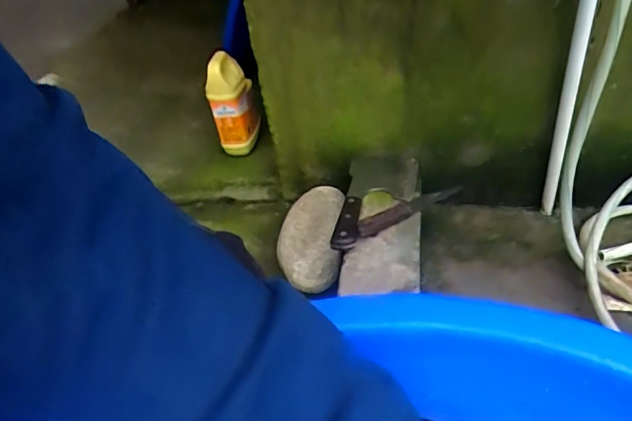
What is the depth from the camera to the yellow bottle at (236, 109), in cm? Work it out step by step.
Edge pixels: (219, 50), (245, 155)
Actual size parallel to the image plane ≈ 23.8 cm
Size in the image = √((245 - 219)² + (155 - 50)²) = 108 px
Focal length ≈ 490 px
Distance = focal length × actual size / size in the image = 490 × 23.8 / 108 = 108.0 cm
